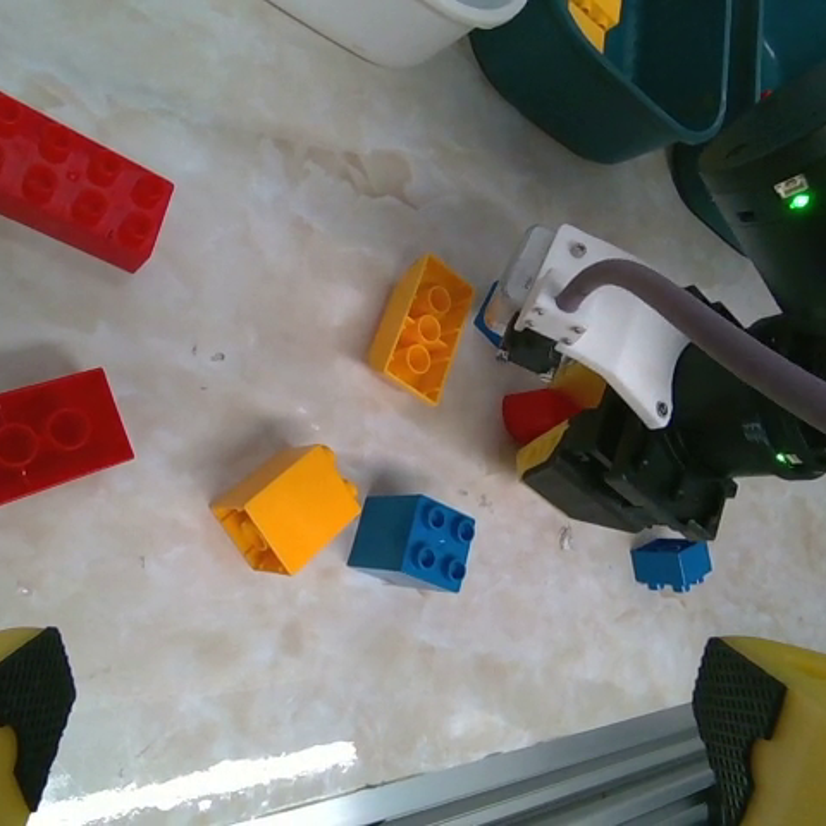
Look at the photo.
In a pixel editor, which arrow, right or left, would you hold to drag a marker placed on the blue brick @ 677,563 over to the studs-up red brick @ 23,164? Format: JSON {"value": "left"}
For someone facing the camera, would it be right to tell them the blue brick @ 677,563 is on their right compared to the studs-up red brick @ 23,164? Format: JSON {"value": "no"}
